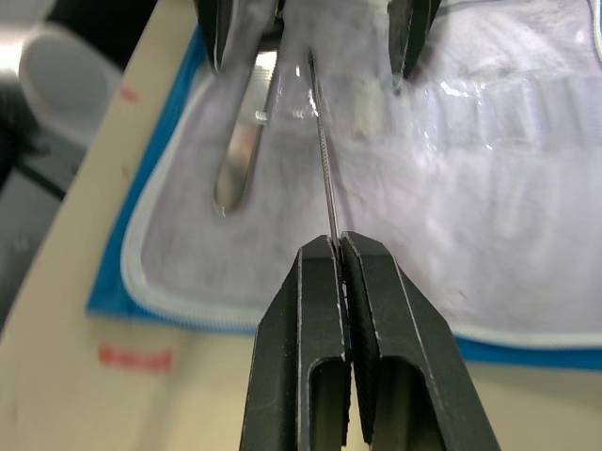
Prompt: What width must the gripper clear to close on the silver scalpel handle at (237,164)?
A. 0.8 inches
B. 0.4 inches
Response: B. 0.4 inches

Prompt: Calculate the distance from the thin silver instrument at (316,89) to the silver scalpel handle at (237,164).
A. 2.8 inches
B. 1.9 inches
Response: B. 1.9 inches

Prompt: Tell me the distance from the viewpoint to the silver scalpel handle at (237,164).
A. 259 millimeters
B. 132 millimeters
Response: B. 132 millimeters

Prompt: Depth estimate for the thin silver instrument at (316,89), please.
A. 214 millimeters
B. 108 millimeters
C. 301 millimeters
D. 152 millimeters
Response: D. 152 millimeters

